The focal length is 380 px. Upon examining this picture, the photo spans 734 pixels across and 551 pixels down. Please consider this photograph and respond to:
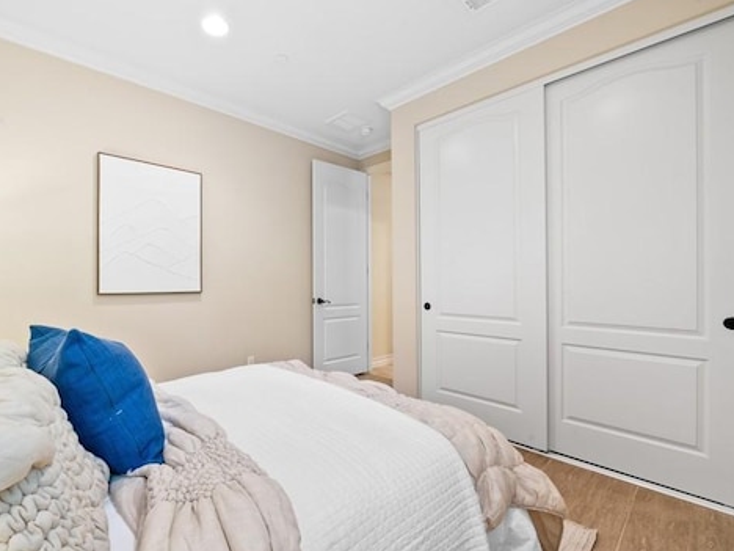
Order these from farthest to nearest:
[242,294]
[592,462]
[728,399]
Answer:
[242,294] > [592,462] > [728,399]

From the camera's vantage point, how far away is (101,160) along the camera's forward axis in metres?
2.37

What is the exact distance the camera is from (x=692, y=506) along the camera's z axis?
206 cm

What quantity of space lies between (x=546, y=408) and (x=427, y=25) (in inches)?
97.2

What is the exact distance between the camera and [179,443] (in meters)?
1.07

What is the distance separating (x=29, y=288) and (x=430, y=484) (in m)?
2.47

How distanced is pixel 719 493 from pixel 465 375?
1.33 meters

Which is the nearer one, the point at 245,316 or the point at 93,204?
the point at 93,204

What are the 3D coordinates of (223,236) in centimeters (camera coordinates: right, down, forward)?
(-124, -34, 314)

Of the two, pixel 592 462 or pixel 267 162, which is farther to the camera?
pixel 267 162

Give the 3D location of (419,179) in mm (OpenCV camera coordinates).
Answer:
(397, -776, 3164)

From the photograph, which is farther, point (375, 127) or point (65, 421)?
point (375, 127)

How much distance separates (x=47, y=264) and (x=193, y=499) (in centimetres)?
214

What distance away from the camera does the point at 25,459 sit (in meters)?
0.56

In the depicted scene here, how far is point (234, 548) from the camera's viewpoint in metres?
0.74

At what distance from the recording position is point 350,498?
918mm

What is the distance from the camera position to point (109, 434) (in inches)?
36.1

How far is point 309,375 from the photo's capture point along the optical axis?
190cm

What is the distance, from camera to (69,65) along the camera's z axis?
2249 mm

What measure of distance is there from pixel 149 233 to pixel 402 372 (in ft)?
7.42

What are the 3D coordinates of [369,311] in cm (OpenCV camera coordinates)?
(-1, 41, 443)

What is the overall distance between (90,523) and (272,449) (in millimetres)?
497

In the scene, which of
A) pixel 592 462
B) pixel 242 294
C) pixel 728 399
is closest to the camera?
pixel 728 399
